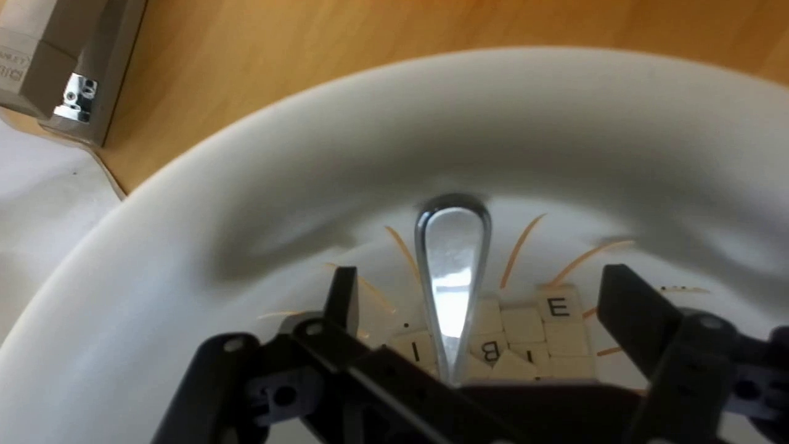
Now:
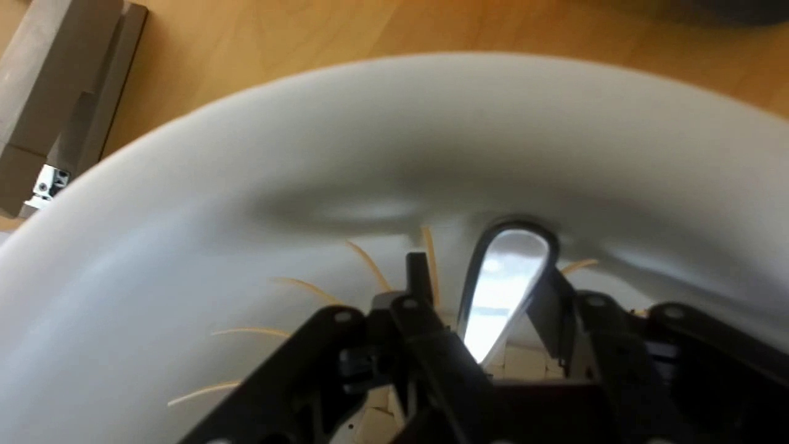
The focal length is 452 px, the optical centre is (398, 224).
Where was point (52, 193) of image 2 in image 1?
[79, 105]
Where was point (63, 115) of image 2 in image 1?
[91, 20]
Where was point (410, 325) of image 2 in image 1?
on the gripper
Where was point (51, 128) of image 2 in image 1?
[80, 32]
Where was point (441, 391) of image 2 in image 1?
on the gripper
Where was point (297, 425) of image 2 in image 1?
on the gripper
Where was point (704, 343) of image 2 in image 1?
on the gripper
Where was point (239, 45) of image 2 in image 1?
out of view
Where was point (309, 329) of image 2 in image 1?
on the gripper
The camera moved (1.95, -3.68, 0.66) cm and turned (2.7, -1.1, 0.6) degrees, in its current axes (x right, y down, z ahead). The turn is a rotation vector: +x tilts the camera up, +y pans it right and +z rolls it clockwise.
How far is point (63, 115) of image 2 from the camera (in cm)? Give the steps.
Same point in image 1: (91, 20)
Lens distortion: small
With the camera's turn undone = (91, 20) rotated by (-2.7, 1.1, -0.6) degrees = (107, 51)
Shift in y = 51 - 115 = -64 px
Pixels from centre = 51 - 224 = -173 px
Depth = (focal length * move down - pixels from centre * move ahead) / shift = (452 * (-3.68) - (-173) * 0.66) / (-64) = (-1663.36 - (-114.18)) / (-64) = -1549.18 / (-64) = 24.2 cm
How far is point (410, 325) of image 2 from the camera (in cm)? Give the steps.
Same point in image 1: it moves with the camera, so can't triangulate
Estimated depth: about 11.2 cm
